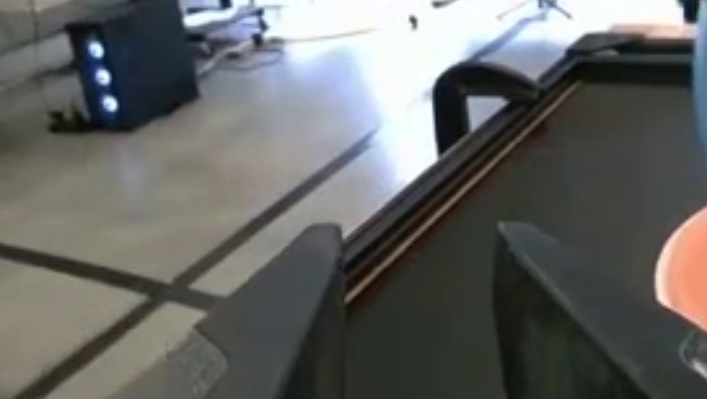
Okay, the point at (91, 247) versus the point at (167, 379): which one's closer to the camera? the point at (167, 379)
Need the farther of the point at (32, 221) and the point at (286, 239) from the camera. the point at (32, 221)
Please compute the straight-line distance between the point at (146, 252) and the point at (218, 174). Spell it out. fifty-four centimetres
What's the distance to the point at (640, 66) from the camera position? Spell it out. seventy-eight centimetres
